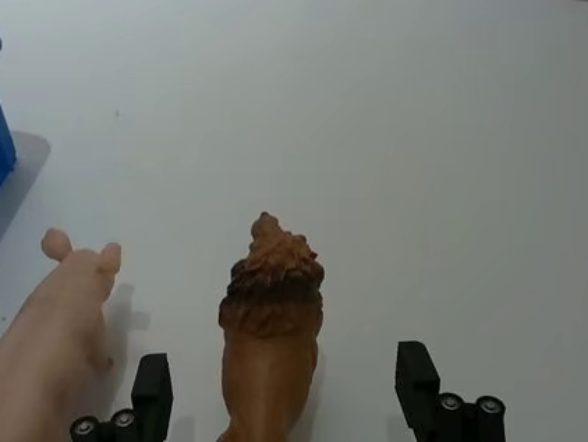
<question>Is the surface at <505, 364> nearer to the point the photo was taken from than the surface at <70, 299>? (Y/N)</question>
<answer>N</answer>
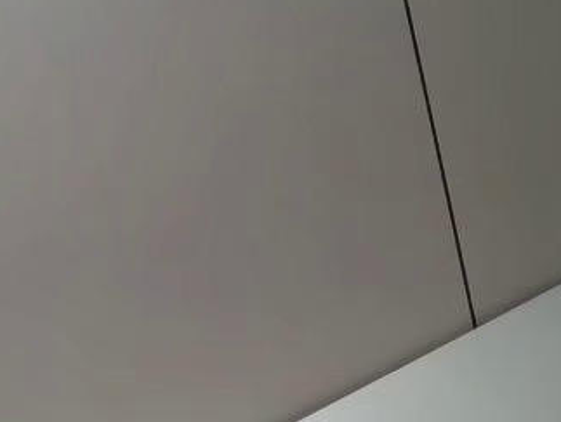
<question>Is the surface at <384, 56> nearer to the point the photo was taken from than the surface at <120, 35>? (Y/N)</question>
<answer>N</answer>
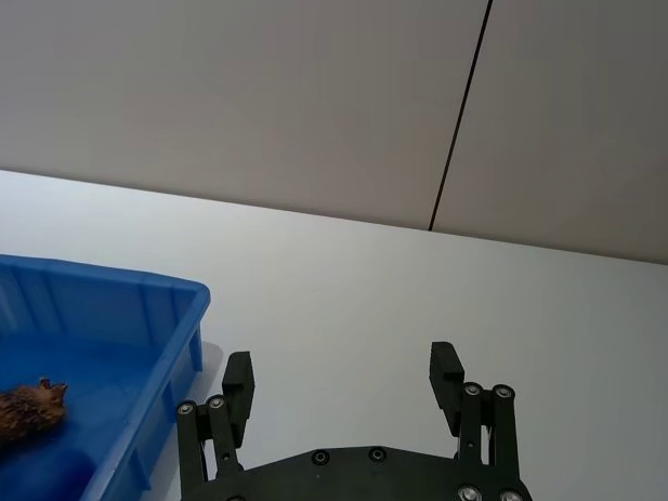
<question>Is the surface at <423, 218> nearer to the point the photo was taken from than the surface at <152, 358>? (Y/N)</question>
<answer>N</answer>
